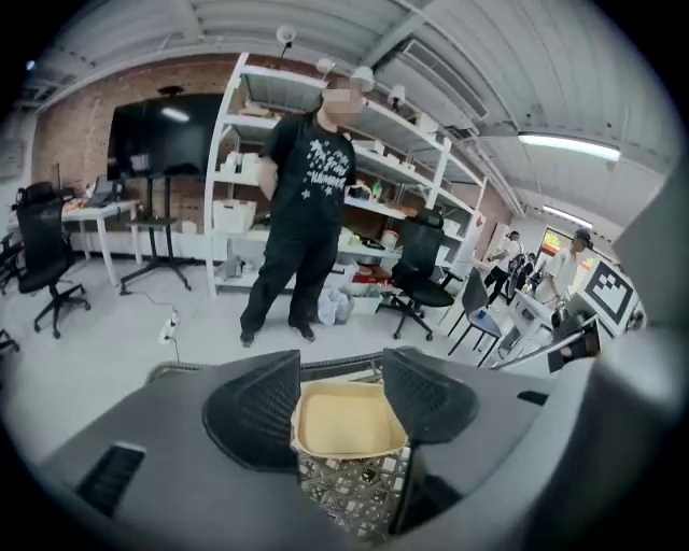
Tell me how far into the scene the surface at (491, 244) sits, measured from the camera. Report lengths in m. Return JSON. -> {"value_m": 3.30}
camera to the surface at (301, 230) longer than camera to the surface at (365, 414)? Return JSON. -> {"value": true}
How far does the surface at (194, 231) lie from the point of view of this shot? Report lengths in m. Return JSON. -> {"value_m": 1.39}
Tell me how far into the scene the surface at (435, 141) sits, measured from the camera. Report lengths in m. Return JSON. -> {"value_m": 1.19}
